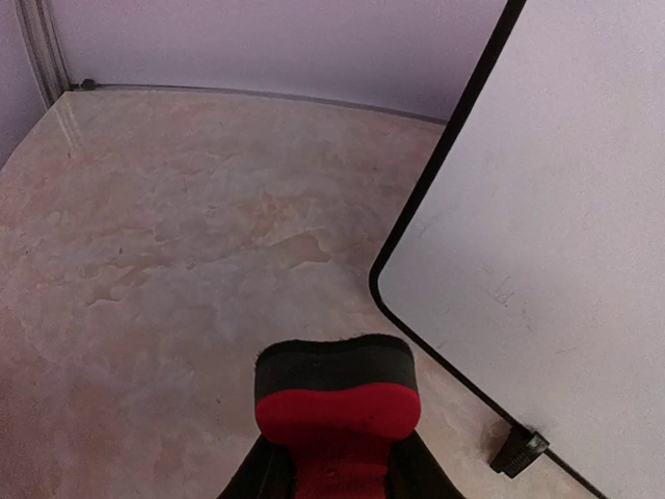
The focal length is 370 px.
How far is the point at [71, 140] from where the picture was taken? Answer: About 29.8 centimeters from the camera.
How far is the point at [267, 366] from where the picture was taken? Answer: About 7.7 centimeters from the camera.
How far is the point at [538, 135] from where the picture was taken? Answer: About 11.9 centimeters from the camera.
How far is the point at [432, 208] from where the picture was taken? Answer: About 16.6 centimeters from the camera.
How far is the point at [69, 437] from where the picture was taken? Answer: About 16.2 centimeters from the camera.
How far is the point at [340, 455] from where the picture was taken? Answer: About 7.4 centimeters from the camera.
